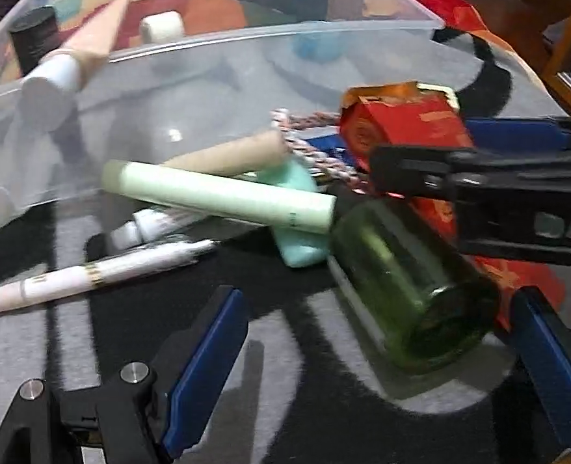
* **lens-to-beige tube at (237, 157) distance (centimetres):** 16.7
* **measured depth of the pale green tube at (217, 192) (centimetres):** 15.8
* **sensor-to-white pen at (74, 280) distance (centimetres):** 15.4
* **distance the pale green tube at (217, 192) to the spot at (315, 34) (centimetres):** 8.0
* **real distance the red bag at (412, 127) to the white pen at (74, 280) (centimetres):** 16.0
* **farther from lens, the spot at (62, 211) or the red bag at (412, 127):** spot at (62, 211)
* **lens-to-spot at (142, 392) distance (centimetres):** 7.9
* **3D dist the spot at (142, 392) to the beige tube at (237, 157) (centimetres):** 11.1
